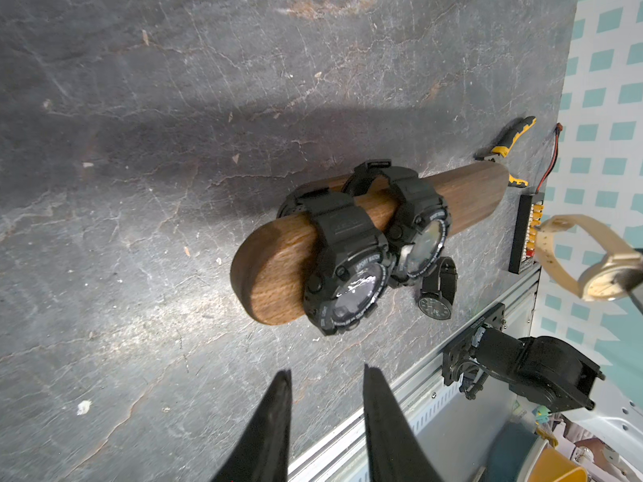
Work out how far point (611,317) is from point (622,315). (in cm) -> About 1.8 centimetres
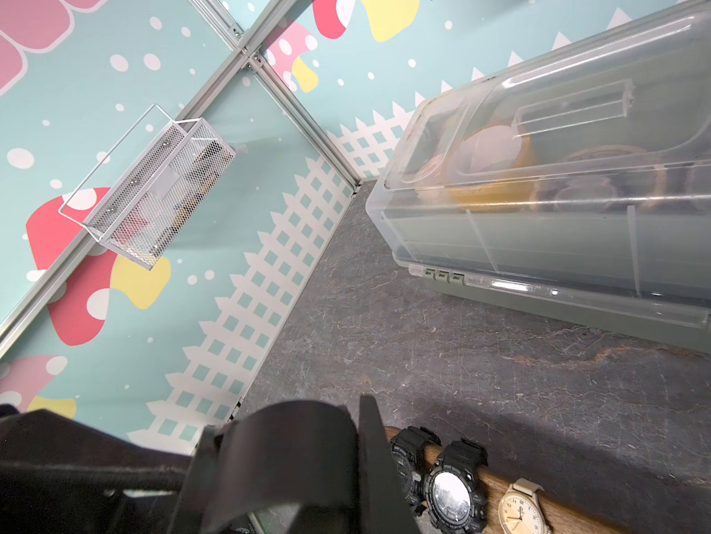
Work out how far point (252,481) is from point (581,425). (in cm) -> About 37.6 centimetres
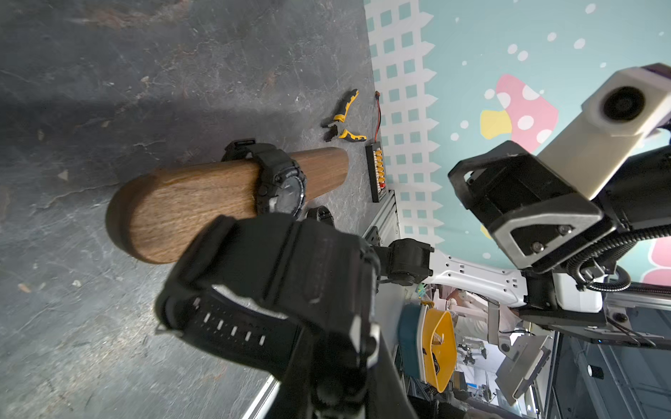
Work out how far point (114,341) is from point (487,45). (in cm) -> About 78.8 centimetres
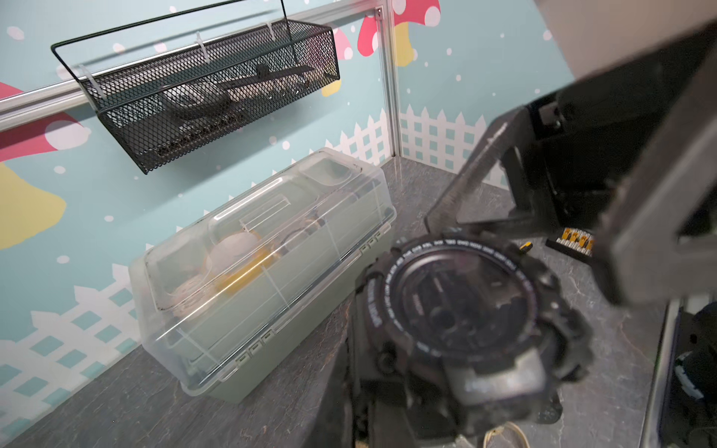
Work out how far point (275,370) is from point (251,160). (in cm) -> About 43.5 centimetres
